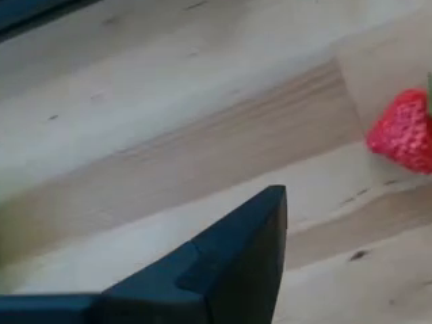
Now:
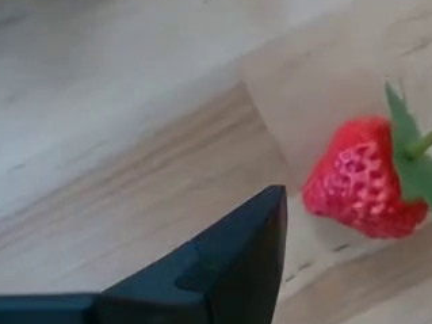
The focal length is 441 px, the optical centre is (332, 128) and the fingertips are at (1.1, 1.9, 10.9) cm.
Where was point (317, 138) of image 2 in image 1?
[381, 101]
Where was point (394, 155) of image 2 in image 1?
out of view
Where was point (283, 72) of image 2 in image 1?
[363, 54]
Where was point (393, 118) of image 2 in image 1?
out of view
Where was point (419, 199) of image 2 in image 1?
out of view
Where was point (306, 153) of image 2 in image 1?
[372, 111]
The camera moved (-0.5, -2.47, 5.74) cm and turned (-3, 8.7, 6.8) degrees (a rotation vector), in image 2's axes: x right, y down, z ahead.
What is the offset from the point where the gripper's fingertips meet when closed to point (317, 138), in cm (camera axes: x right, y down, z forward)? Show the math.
In image 1: (381, 101)
Lens distortion: small
Without the rotation = (381, 101) rotated by (3, -8.7, -6.8) degrees = (309, 76)
Disparity in y = 76 - 138 = -62 px
Pixels from centre = 76 - 128 = -52 px
Depth = (focal length * move down - pixels from centre * move ahead) / disparity = (441 * (-2.47) - (-52) * 5.74) / (-62) = (-1089.27 - (-298.48)) / (-62) = -790.79 / (-62) = 12.8 cm
Right of the camera = (x - centre x) * depth / focal length = (317 - 332) * 12.8 / 441 = -0.4 cm
Down from the camera = (y - centre y) * depth / focal length = (138 - 128) * 12.8 / 441 = 0.3 cm
From the fingertips = (right, down, depth) - fingertips = (-0.4, 0.3, 12.8) - (1.1, 1.9, 10.9) = (-1.5, -1.6, 1.9) cm
Is that point where the fingertips would close? no
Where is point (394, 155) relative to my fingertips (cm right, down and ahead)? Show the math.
In image 1: out of view, so can't triangulate
Depth: about 11.7 cm
Right of the camera = (x - centre x) * depth / focal length = (394 - 332) * 11.7 / 441 = 1.6 cm
Down from the camera = (y - centre y) * depth / focal length = (155 - 128) * 11.7 / 441 = 0.7 cm
From the fingertips = (right, down, depth) - fingertips = (1.6, 0.7, 11.7) - (1.1, 1.9, 10.9) = (0.5, -1.2, 0.8) cm
Is that point where the fingertips would close? maybe
